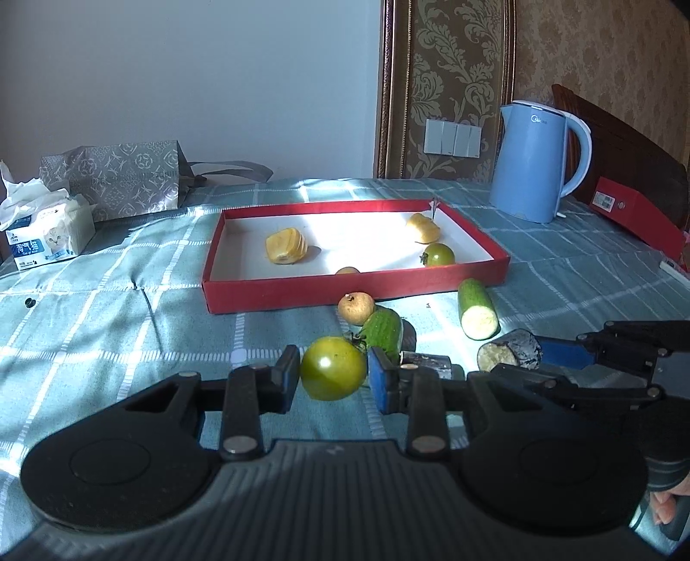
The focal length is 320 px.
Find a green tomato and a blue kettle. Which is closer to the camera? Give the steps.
Green tomato: at (334, 369), depth ≈ 13.2 cm
Blue kettle: at (528, 187), depth ≈ 51.7 cm
Comparison: 13.2 < 51.7
Answer: green tomato
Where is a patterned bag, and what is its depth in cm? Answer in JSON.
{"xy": [128, 180], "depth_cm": 44.0}
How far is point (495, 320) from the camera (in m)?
0.246
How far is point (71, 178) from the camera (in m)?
0.384
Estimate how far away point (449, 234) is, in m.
0.434
